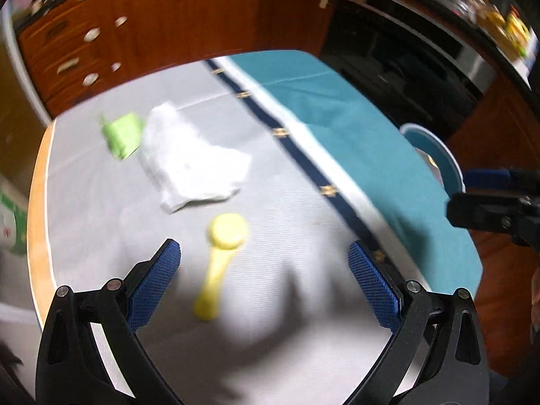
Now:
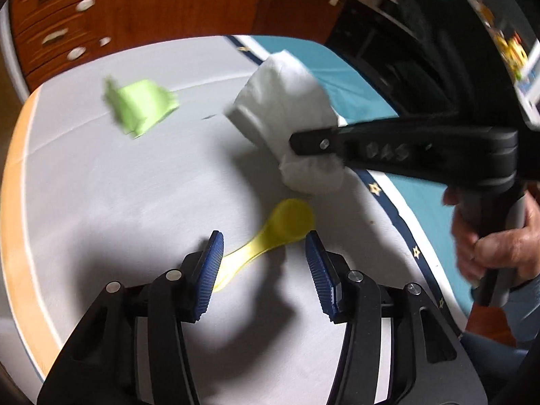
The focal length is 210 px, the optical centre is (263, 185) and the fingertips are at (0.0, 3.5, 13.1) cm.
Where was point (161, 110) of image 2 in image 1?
[140, 136]
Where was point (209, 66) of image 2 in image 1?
[184, 93]
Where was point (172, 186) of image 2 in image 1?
[144, 198]
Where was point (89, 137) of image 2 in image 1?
[90, 161]
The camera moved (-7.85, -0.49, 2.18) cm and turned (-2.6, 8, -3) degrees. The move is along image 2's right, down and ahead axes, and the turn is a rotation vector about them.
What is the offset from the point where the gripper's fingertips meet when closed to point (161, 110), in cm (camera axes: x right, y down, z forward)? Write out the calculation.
Match in image 1: (140, 136)
Lens distortion: too large to triangulate
Estimated depth ≈ 17.1 cm
Right of the camera ≈ -9.6 cm
Down from the camera ≈ -7.0 cm
From the fingertips = (right, down, depth) - fingertips = (-9.6, -7.0, 17.1) - (0.0, 3.5, 13.1) = (-9.6, -10.5, 4.0) cm
Between the fingers? no
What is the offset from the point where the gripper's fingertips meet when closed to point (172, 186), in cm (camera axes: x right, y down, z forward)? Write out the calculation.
Match in image 1: (144, 198)
Lens distortion: too large to triangulate
Estimated depth ≈ 14.9 cm
Right of the camera ≈ -6.9 cm
Down from the camera ≈ 0.1 cm
From the fingertips = (right, down, depth) - fingertips = (-6.9, 0.1, 14.9) - (0.0, 3.5, 13.1) = (-6.9, -3.4, 1.8) cm
Between the fingers? no
